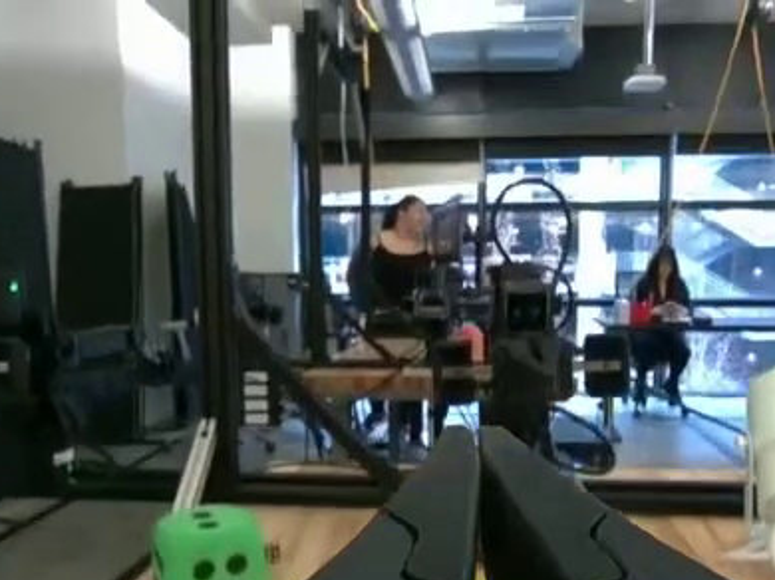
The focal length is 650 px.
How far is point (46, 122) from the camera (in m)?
3.336
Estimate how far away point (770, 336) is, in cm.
445.2
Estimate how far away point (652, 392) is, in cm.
444.7
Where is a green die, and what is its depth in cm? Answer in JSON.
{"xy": [207, 537], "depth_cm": 51.6}
